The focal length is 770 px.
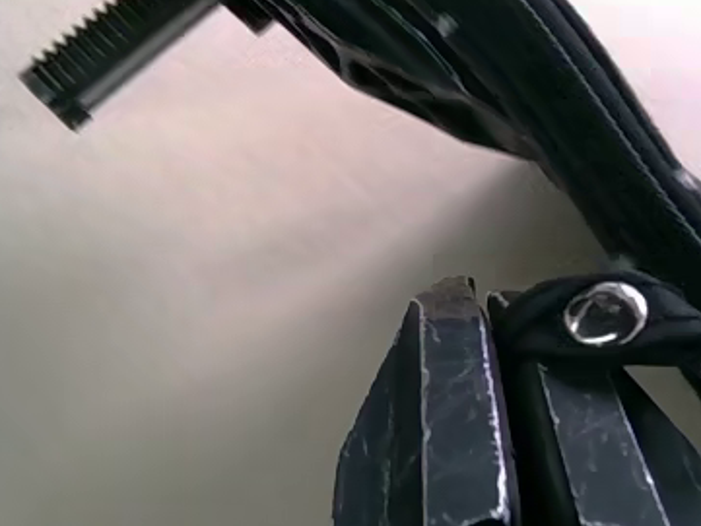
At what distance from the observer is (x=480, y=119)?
4.22 inches

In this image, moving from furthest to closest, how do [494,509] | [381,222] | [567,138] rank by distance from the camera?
[381,222], [567,138], [494,509]

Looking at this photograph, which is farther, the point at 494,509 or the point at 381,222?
the point at 381,222

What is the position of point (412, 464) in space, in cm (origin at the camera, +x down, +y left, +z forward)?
(1.7, -0.5, 6.5)

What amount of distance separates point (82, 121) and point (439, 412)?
0.271 ft

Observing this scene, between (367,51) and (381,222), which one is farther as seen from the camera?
(381,222)

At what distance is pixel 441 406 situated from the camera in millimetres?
69

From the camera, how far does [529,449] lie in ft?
0.225

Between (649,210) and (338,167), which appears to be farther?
(338,167)

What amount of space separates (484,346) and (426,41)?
0.047 meters

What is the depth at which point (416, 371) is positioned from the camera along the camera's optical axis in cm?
7.5

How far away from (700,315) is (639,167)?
0.017m

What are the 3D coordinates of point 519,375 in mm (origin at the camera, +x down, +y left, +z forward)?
(11, -17, 76)

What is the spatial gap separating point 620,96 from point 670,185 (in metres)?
0.019

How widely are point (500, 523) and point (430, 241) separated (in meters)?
0.105

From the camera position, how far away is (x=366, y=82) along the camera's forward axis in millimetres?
121

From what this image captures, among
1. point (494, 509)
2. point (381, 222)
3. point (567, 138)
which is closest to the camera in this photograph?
point (494, 509)

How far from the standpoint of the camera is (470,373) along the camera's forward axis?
7.3 cm

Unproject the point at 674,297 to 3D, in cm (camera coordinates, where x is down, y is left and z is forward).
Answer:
(0.4, -3.3, 7.5)

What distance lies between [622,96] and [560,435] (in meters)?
0.047

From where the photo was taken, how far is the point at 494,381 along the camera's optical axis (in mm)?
73

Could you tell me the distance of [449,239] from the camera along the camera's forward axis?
0.162m

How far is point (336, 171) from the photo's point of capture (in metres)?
0.173
